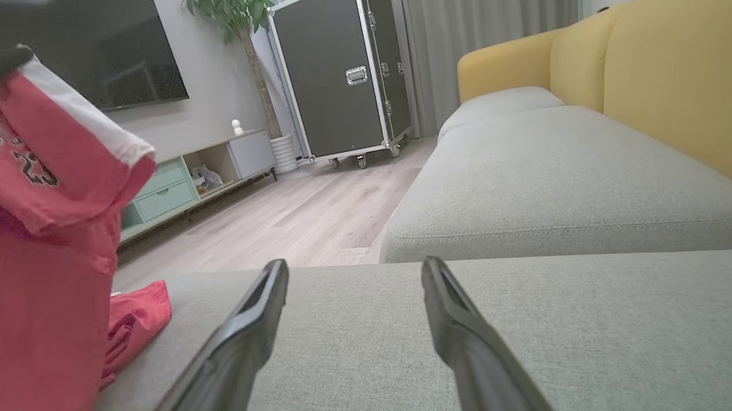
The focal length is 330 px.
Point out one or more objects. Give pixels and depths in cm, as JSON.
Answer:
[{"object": "garment", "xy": [22, 275], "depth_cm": 21.8}]

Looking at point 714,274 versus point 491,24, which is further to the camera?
point 491,24

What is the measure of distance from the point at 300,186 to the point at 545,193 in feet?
7.43

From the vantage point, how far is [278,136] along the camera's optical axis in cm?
336.1

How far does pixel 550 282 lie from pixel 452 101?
10.843 ft

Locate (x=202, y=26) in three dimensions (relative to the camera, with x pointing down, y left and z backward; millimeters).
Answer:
(-1534, 1406, -2914)

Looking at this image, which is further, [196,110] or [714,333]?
[196,110]

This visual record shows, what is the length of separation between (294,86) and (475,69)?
4.414 feet

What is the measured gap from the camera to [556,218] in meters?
0.51

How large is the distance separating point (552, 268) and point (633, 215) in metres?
0.23

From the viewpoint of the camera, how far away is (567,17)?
2898mm

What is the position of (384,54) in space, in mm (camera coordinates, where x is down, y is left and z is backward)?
(-1162, -139, -2704)

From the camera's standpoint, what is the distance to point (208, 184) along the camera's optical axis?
2576mm

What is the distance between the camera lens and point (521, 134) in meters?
0.94

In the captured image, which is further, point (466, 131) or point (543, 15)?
point (543, 15)

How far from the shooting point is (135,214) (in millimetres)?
1902

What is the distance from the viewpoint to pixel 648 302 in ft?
0.83

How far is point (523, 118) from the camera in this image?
46.43 inches
